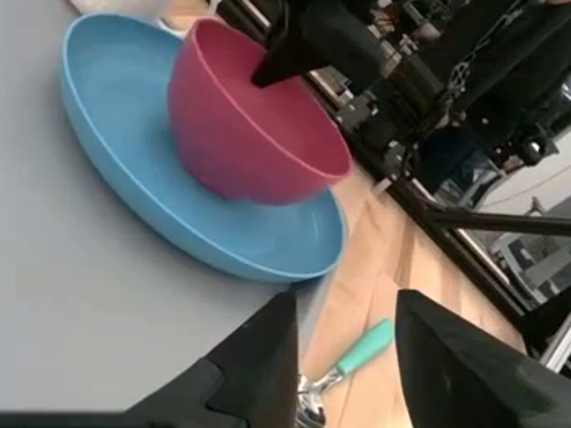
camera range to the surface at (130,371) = 24 centimeters
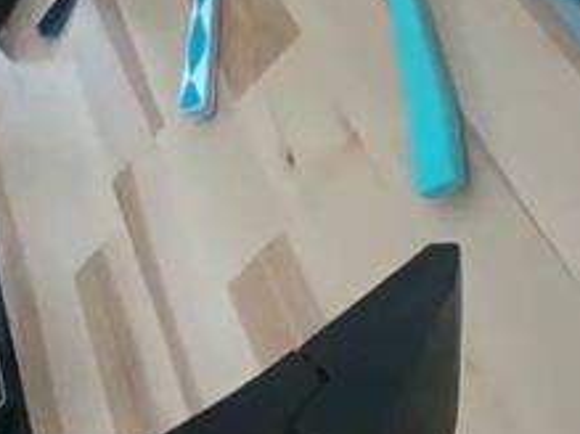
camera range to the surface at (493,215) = 31 centimeters
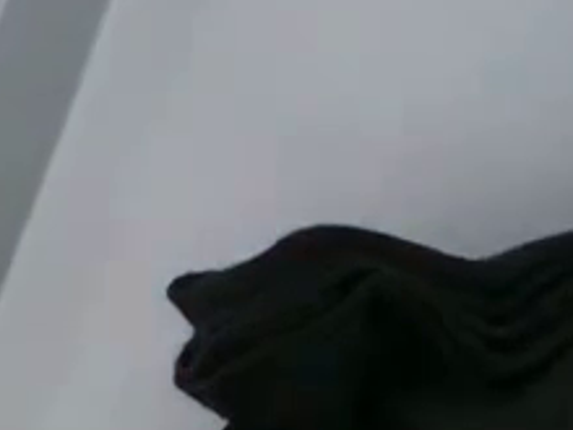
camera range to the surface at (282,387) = 10 centimeters
